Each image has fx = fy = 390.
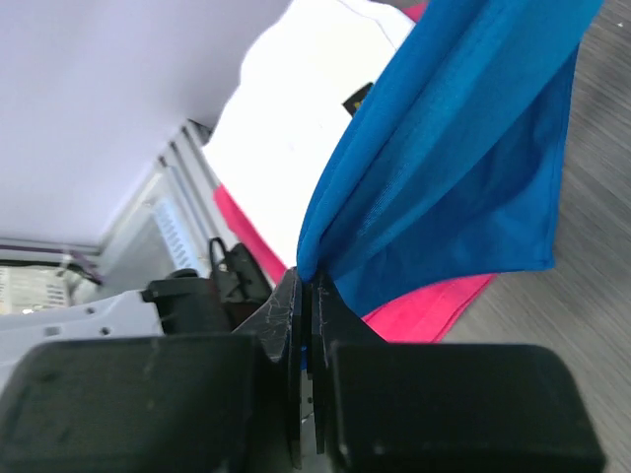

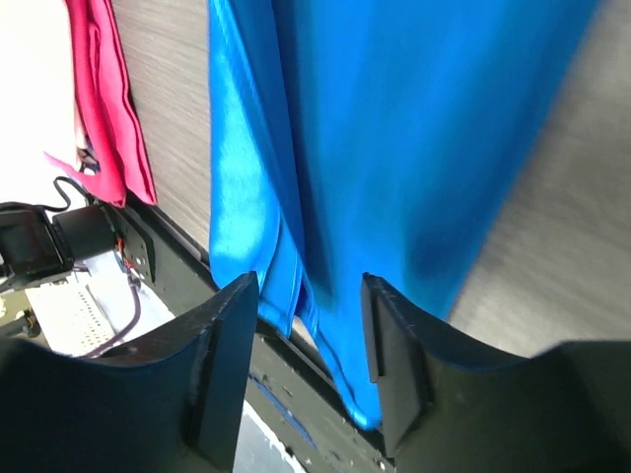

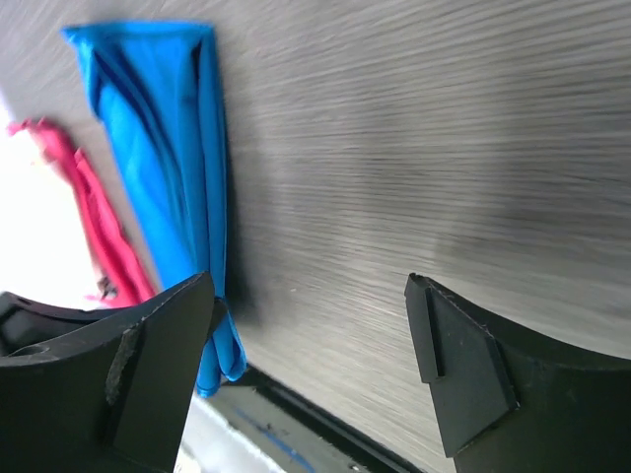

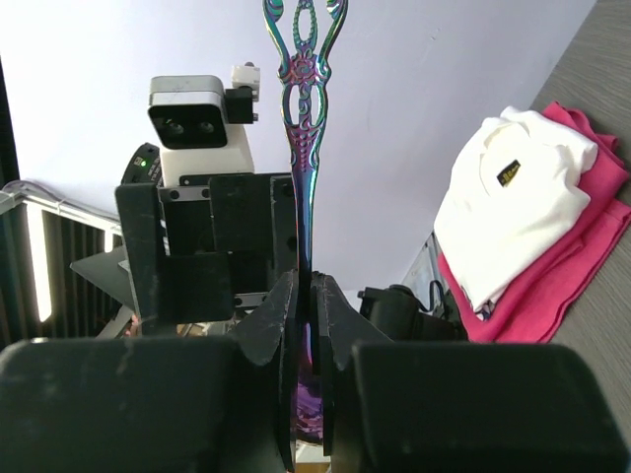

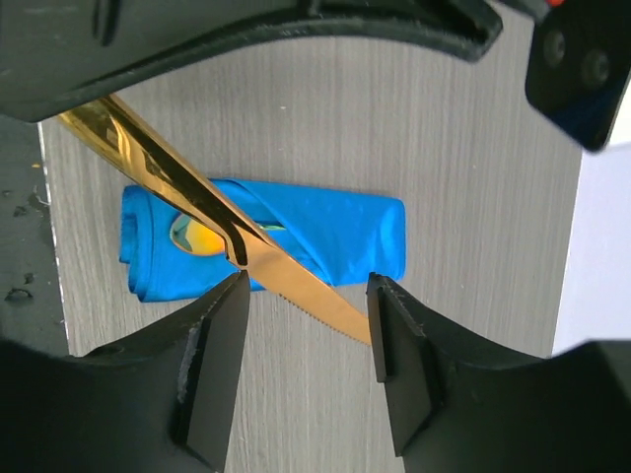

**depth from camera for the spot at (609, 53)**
About 9.7cm

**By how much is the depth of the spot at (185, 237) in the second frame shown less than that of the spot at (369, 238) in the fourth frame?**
47.2cm

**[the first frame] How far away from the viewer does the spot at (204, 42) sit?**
About 46.2cm

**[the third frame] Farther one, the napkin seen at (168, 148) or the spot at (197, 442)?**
The spot at (197, 442)

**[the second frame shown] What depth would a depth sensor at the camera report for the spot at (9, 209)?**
About 40.3cm

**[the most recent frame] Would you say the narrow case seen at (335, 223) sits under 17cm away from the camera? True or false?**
False

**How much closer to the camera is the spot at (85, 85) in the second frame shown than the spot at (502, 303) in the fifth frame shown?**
22.3cm

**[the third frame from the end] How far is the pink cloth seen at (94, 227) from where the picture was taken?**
About 46.5cm

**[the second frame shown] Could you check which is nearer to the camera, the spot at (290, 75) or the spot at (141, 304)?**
The spot at (290, 75)

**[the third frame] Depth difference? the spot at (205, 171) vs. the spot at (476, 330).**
About 14.1cm

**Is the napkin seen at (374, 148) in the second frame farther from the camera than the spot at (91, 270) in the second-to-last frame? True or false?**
False

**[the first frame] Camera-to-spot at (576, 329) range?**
About 26.2cm

